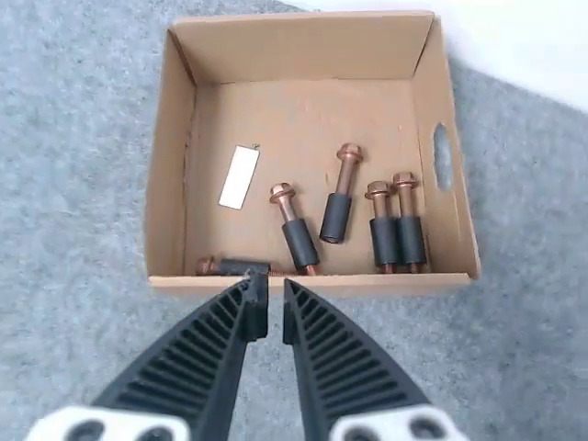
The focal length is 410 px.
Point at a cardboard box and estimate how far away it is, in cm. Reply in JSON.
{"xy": [297, 84], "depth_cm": 34.6}
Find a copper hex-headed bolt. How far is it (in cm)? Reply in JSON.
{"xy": [378, 192], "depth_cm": 31.0}
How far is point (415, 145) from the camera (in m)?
0.33
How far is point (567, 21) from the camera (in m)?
0.28
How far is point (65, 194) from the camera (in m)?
0.32
